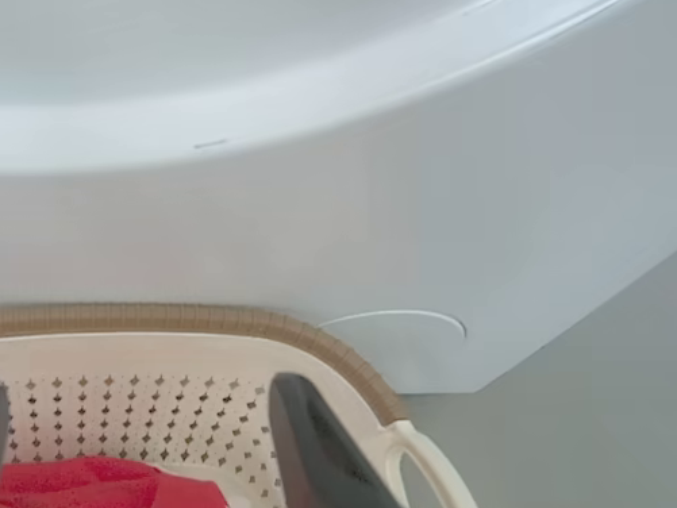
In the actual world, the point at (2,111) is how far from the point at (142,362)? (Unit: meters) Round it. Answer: A string stretched from the point at (2,111) to the point at (142,362) would measure 0.14 m.
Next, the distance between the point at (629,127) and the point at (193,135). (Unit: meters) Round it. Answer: The direct distance between the point at (629,127) and the point at (193,135) works out to 0.13 m.
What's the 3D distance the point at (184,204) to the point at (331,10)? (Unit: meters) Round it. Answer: Taking depth into account, the point at (184,204) and the point at (331,10) are 0.07 m apart.
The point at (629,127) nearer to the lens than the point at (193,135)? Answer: No.
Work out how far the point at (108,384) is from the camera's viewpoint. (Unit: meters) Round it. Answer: The estimated depth of the point at (108,384) from the camera is 0.29 m.
